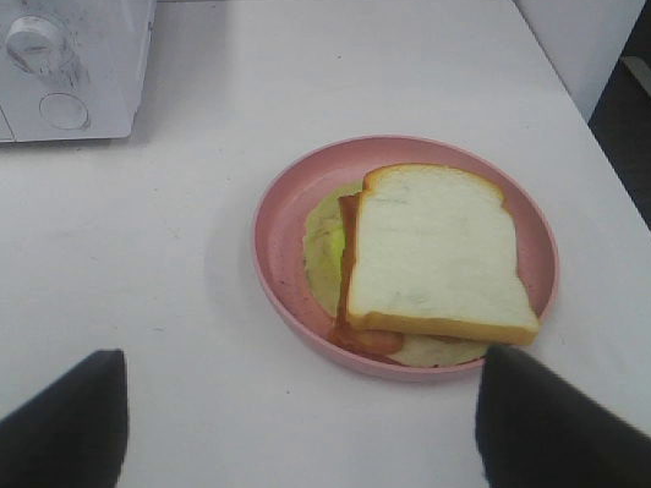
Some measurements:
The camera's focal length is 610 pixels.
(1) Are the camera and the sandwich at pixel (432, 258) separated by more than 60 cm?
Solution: No
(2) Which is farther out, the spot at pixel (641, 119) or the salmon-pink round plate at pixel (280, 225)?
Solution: The spot at pixel (641, 119)
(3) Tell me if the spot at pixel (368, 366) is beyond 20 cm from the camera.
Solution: Yes
